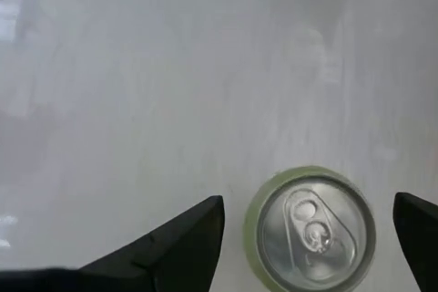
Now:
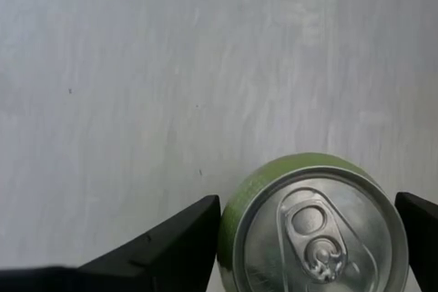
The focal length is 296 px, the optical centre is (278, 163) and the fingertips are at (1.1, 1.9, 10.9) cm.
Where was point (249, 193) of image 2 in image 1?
[264, 193]
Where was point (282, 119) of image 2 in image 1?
[301, 144]
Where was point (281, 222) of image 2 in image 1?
[286, 212]
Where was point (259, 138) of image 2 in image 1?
[281, 159]
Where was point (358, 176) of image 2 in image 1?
[342, 182]
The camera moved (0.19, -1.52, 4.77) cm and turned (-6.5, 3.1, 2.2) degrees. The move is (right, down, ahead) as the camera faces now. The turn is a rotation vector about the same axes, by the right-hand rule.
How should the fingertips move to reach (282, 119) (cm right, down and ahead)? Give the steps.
Same point in image 1: (301, 144)
Lens distortion: small, but there's too little parallax to triangulate reliably
Estimated depth ≈ 21.6 cm
Right of the camera = (x - centre x) × depth / focal length = (282 - 278) × 21.6 / 296 = 0.3 cm
Down from the camera = (y - centre y) × depth / focal length = (119 - 163) × 21.6 / 296 = -3.2 cm
From the fingertips = (right, down, depth) - fingertips = (0.3, -3.2, 21.6) - (1.1, 1.9, 10.9) = (-0.8, -5.1, 10.7) cm
Would the fingertips close on that exact spot? no
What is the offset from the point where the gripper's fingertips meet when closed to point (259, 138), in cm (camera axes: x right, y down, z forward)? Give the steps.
Same point in image 1: (281, 159)
Lens distortion: small
Without the rotation = (281, 159) rotated by (6.5, -3.1, -2.2) degrees = (264, 125)
Shift in y = 125 - 138 = -13 px
Pixels from centre = 125 - 163 = -38 px
Depth = (focal length × move down - pixels from centre × move ahead) / shift = (296 × (-1.52) - (-38) × 4.77) / (-13) = (-449.92 - (-181.26)) / (-13) = -268.66 / (-13) = 20.7 cm
Right of the camera = (x - centre x) × depth / focal length = (259 - 278) × 20.7 / 296 = -1.3 cm
Down from the camera = (y - centre y) × depth / focal length = (138 - 163) × 20.7 / 296 = -1.7 cm
From the fingertips = (right, down, depth) - fingertips = (-1.3, -1.7, 20.7) - (1.1, 1.9, 10.9) = (-2.4, -3.6, 9.8) cm
Would the fingertips close on that exact spot? no
